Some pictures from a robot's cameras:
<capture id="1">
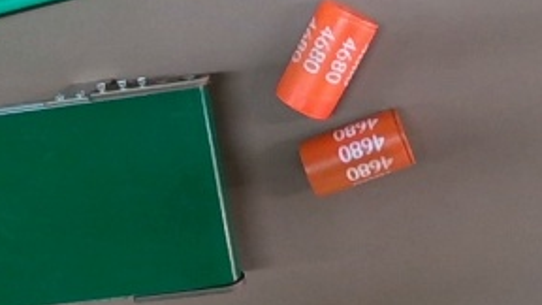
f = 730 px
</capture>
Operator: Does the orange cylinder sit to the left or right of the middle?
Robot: right
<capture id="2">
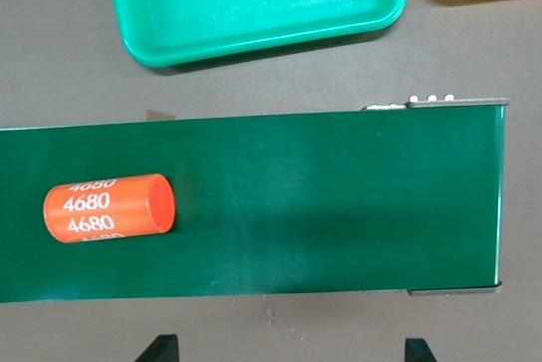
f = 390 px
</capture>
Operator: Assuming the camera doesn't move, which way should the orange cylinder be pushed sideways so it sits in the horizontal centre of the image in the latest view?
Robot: right
